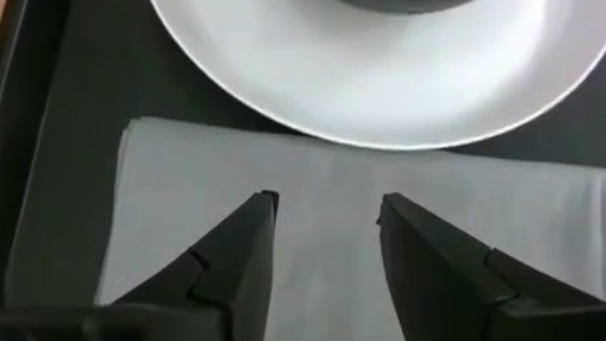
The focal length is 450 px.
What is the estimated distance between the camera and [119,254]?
209 millimetres

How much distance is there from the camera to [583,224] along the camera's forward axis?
22.5 cm

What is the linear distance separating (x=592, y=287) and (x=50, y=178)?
264 mm

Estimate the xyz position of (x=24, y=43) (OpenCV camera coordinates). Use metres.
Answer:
(-0.137, -0.062, 0.215)

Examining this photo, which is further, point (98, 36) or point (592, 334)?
point (98, 36)

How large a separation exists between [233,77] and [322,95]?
4.6 centimetres

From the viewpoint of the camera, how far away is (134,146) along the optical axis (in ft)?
0.72

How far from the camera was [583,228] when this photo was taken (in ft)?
0.74

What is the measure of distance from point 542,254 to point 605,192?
0.05 m

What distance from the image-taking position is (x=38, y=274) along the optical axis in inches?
8.13

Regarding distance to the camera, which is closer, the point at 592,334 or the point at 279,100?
the point at 592,334

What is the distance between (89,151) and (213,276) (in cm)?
17.9

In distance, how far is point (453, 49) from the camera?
0.24m

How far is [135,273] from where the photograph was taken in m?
0.21

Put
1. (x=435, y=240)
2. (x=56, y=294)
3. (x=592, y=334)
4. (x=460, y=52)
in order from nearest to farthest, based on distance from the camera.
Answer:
1. (x=592, y=334)
2. (x=435, y=240)
3. (x=56, y=294)
4. (x=460, y=52)

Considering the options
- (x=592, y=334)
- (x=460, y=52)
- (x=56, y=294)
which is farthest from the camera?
(x=460, y=52)

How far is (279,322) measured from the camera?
20.5 cm

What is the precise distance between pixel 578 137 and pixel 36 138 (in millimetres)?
275

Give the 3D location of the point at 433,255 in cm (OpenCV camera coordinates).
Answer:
(2.1, 1.3, 7.4)

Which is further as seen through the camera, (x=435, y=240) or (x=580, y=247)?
(x=580, y=247)

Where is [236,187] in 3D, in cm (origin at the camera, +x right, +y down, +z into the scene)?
(-3.2, 0.8, 21.9)

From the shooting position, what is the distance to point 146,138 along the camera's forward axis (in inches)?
8.71

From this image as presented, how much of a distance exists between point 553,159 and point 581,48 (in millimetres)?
59
